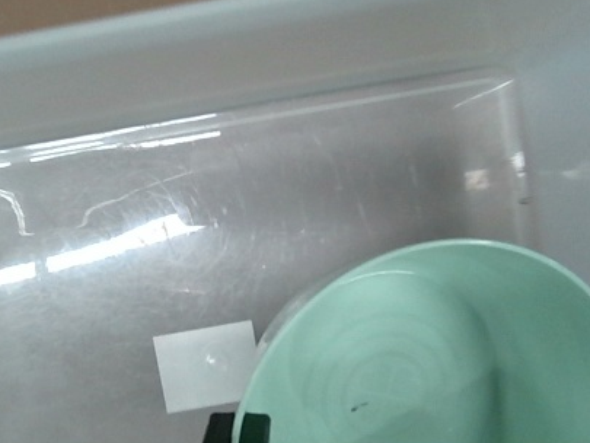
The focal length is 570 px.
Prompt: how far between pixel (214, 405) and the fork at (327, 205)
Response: Not in this picture

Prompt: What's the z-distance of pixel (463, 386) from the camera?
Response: 20.6cm

